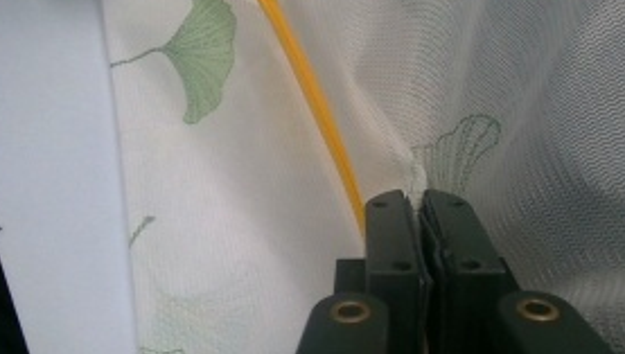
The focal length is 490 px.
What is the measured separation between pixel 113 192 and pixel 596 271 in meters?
0.159

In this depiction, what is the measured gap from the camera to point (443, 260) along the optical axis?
0.268 ft

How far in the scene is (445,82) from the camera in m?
0.147

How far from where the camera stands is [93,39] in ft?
0.764

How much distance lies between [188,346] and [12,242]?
0.245 feet

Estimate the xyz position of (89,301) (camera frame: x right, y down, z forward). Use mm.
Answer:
(-70, 40, 163)

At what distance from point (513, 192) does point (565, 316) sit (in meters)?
0.063

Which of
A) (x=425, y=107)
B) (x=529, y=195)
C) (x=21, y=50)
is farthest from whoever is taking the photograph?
(x=21, y=50)

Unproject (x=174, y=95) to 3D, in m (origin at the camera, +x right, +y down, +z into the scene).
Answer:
(-0.055, -0.033, 0.209)

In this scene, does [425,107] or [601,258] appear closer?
[601,258]

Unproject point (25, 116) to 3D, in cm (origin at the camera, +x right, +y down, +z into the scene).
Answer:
(-11.2, -2.4, 21.0)

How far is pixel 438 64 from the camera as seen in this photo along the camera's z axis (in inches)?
5.91

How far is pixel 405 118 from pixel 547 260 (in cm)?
6.7

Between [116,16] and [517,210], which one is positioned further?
[116,16]

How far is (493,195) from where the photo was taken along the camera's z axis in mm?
130

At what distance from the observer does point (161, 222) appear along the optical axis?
17.8 cm

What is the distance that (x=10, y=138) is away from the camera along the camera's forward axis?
204 millimetres

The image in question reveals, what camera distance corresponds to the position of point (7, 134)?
0.672ft

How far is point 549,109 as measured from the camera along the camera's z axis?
0.366 feet

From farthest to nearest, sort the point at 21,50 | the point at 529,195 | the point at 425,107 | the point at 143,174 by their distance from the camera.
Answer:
the point at 21,50
the point at 143,174
the point at 425,107
the point at 529,195

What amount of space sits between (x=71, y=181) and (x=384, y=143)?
0.379ft

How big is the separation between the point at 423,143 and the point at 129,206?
0.105 meters

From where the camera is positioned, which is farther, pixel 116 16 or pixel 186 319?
pixel 116 16
